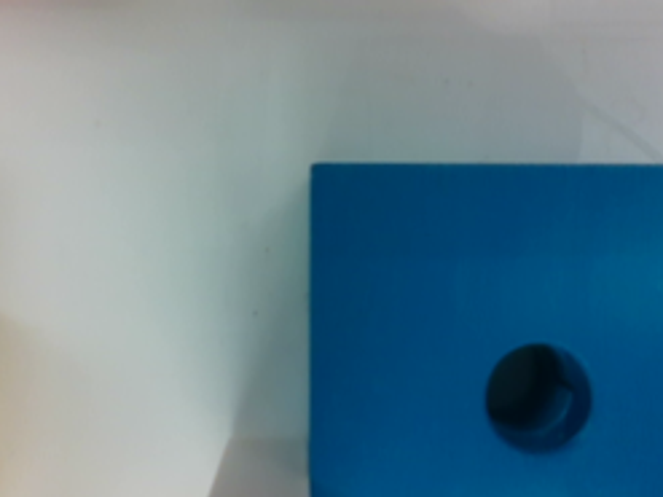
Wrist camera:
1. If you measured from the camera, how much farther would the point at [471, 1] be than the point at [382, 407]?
2.8 cm.
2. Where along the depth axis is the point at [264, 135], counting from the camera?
14.8 cm.
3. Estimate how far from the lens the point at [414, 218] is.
12.0 cm.
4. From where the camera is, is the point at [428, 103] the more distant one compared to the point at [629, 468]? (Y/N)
Y.
